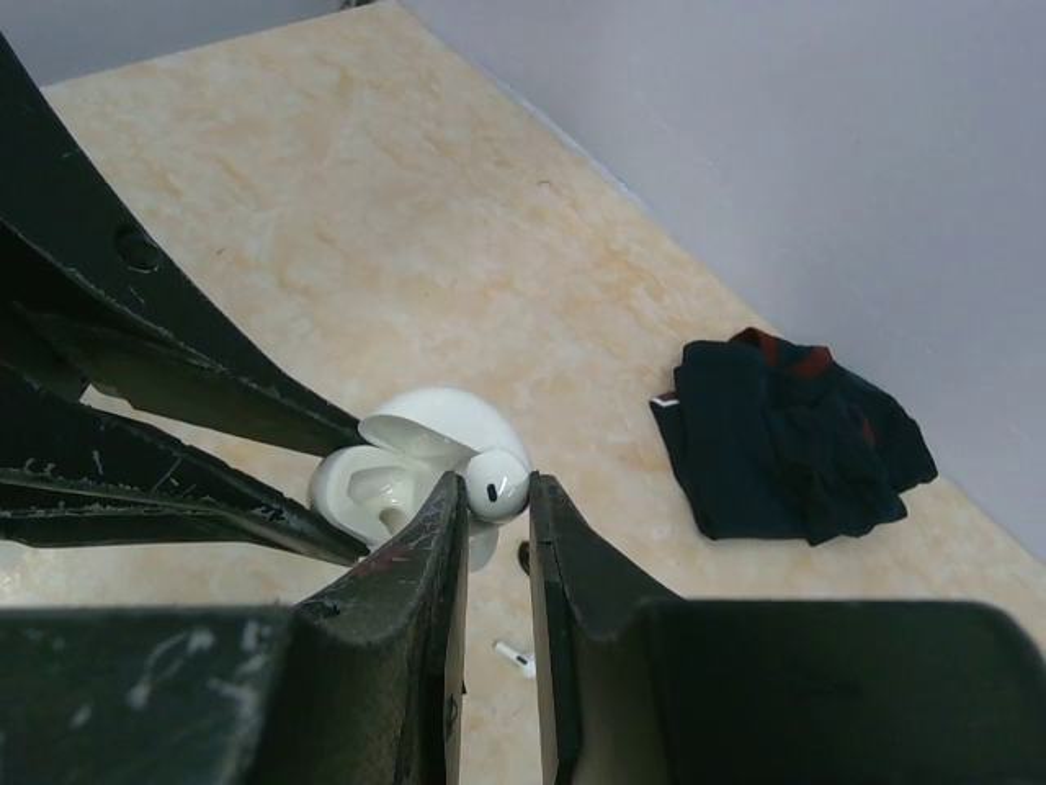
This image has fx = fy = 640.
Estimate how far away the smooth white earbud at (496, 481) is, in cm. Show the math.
Real size ~ 1.6 cm
Endpoints: (496, 448), (496, 522)
Size in the image = 522 - 448 = 74 px
Depth = focal length * real size / size in the image = 640 * 1.6 / 74 = 13.8 cm
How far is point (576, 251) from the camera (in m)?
0.632
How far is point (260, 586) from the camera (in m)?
0.387
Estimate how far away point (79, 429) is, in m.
0.107
